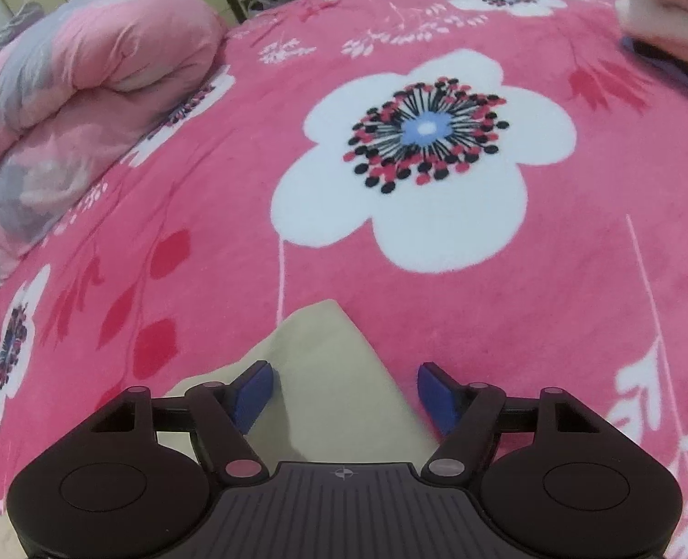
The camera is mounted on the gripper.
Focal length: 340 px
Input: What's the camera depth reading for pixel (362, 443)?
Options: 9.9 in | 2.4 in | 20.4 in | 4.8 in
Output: 4.8 in
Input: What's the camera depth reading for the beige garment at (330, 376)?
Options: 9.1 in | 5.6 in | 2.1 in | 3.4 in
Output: 5.6 in
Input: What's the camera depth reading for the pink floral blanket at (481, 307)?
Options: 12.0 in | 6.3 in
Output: 6.3 in
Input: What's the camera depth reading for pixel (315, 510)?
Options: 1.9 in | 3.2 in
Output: 1.9 in
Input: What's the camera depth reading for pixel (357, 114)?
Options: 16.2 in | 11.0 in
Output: 11.0 in
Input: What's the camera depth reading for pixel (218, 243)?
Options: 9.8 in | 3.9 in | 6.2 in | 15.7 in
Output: 9.8 in
